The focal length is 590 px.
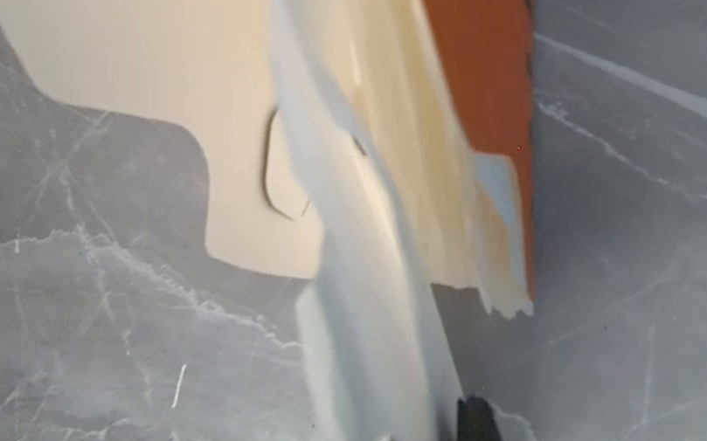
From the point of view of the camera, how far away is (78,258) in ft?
0.68

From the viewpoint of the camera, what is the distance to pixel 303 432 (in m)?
0.18

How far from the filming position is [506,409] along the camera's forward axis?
16.1 cm

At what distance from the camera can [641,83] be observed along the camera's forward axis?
14.3cm

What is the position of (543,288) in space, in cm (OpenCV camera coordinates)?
(5.1, 1.6, 15.6)

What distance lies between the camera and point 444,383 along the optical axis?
0.09 meters

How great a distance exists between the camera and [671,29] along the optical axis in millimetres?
139

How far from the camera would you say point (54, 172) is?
21.0 centimetres

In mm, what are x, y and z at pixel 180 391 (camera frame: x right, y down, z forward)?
(-48, 44, 195)

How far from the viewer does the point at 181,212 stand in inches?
7.63

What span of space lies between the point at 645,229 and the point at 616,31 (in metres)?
0.05

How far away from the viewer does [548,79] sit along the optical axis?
0.15 m

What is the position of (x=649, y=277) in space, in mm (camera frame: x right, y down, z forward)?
(76, 14, 146)
